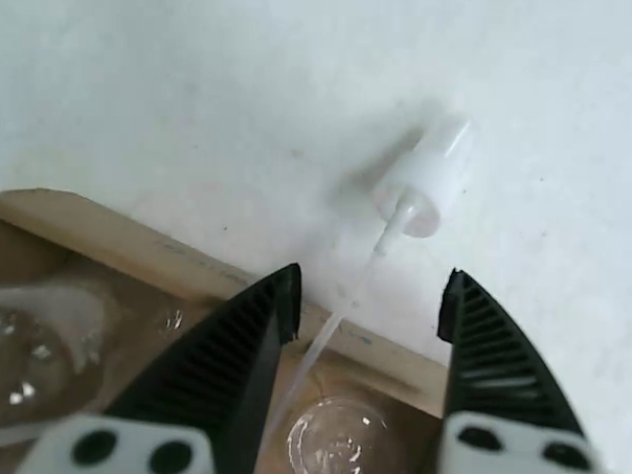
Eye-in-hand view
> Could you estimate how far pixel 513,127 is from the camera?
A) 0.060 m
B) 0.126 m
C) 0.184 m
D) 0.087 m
C
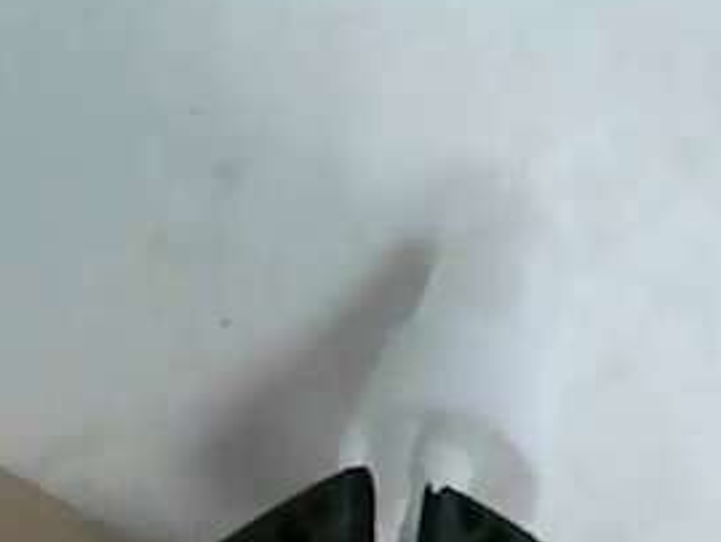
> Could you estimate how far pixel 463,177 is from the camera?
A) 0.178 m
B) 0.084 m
A
